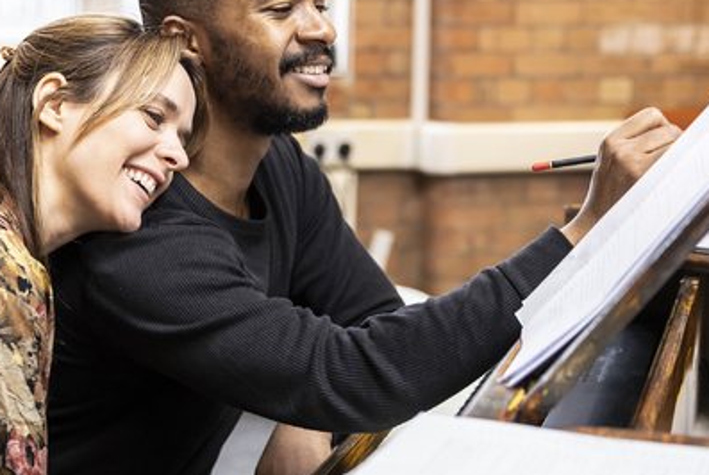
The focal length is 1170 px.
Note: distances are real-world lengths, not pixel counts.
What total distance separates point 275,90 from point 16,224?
1.39 ft

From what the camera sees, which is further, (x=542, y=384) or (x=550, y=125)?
(x=550, y=125)

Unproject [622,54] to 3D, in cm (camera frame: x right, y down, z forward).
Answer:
(91, -62, 405)

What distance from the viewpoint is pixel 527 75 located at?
396 cm

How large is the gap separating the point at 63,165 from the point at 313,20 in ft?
1.38

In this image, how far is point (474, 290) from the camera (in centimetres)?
124

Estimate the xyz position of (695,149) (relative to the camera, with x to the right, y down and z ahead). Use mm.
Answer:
(266, -69, 932)

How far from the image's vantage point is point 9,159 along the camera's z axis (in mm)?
1242

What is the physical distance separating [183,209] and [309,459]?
18.1 inches

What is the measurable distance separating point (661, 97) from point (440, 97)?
79 cm

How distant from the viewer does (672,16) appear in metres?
4.07

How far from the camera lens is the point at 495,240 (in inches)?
159

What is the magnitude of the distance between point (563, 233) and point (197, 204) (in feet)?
1.45

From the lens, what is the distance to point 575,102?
403 centimetres

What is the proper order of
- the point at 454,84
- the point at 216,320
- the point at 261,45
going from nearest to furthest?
the point at 216,320, the point at 261,45, the point at 454,84

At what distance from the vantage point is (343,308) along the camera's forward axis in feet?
5.64

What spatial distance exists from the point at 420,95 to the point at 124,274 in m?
2.80

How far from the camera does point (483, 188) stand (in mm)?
3997

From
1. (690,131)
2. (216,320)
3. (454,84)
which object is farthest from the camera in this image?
(454,84)

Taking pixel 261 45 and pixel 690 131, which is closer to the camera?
pixel 690 131

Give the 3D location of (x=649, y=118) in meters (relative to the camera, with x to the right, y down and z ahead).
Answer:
(0.30, -0.12, 1.21)

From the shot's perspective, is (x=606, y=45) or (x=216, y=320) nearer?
(x=216, y=320)

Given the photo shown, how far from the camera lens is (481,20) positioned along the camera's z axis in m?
3.90
